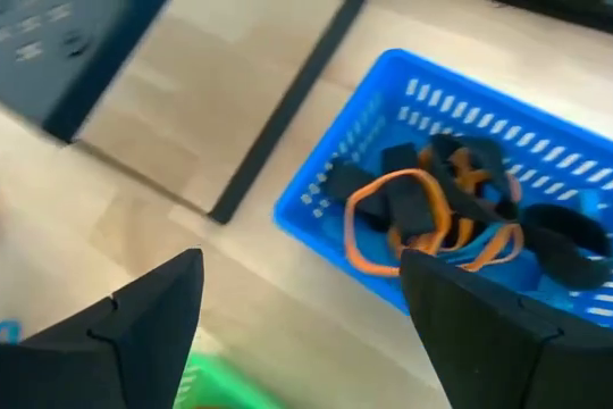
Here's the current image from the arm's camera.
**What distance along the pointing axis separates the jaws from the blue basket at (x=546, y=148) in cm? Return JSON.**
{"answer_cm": 8.2}

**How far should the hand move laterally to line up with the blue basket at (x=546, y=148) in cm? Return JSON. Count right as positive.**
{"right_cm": 12.4}

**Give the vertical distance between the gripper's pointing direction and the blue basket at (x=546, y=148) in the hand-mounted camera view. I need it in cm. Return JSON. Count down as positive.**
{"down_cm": -1.8}

